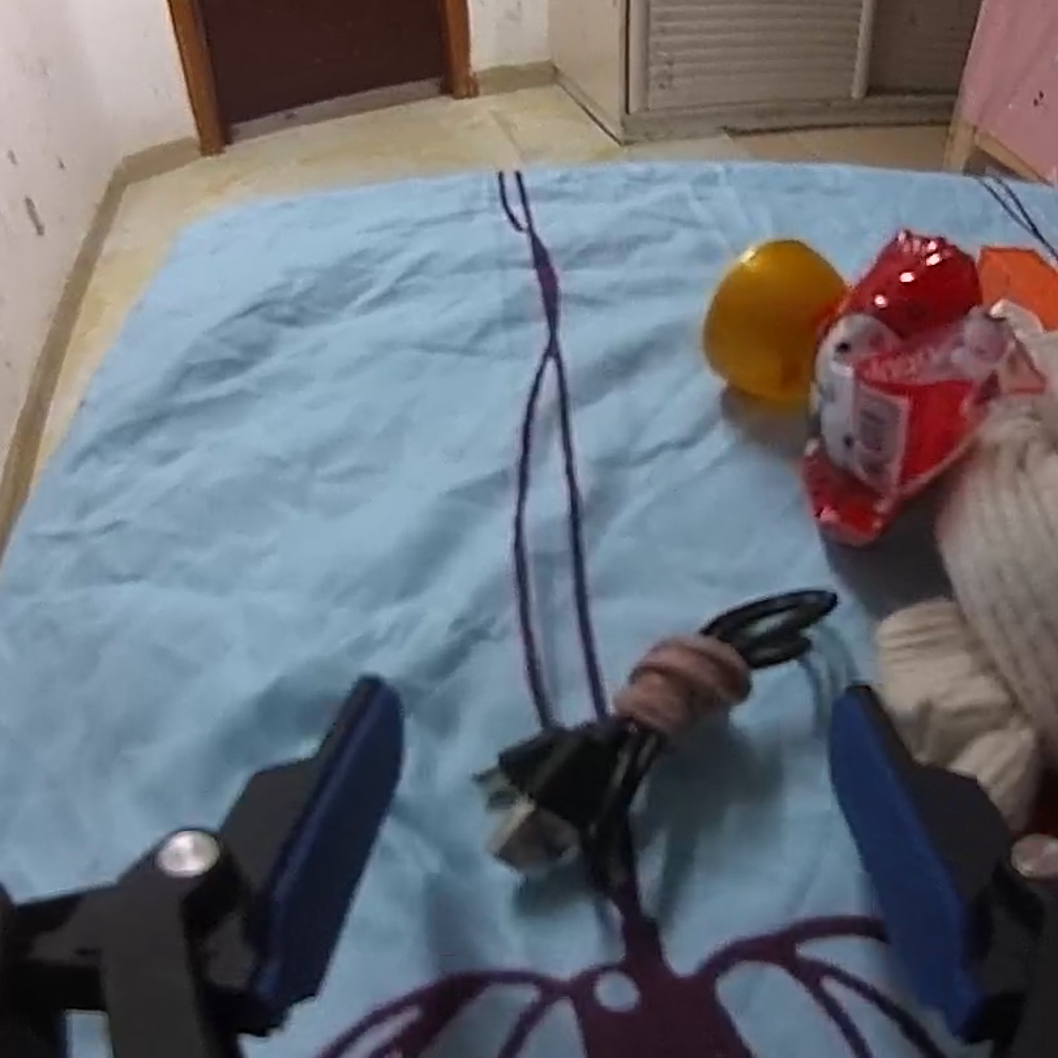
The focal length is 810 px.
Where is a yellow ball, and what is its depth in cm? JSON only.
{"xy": [769, 317], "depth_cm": 18.2}
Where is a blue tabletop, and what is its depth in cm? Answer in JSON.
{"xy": [342, 415], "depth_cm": 19.8}
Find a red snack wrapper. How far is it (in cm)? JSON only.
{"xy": [903, 395], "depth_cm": 13.4}
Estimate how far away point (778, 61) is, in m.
1.98
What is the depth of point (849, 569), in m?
0.17
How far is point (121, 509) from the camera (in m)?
0.17
